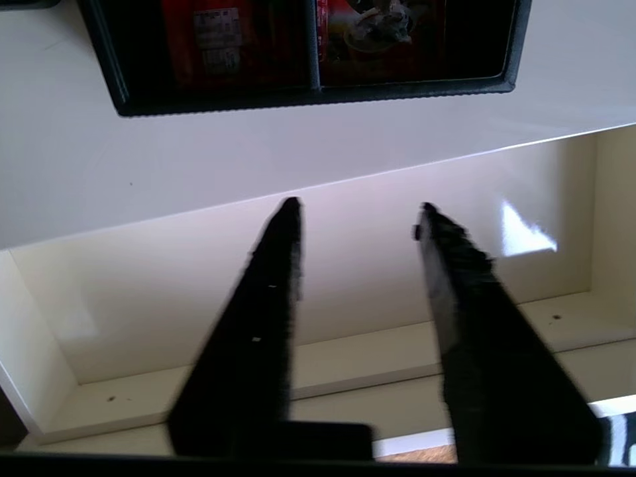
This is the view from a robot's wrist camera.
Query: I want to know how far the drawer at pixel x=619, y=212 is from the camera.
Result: 33.5 centimetres
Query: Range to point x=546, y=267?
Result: 39.6 centimetres
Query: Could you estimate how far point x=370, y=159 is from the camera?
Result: 24.0 centimetres
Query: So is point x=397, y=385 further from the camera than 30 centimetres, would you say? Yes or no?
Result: Yes
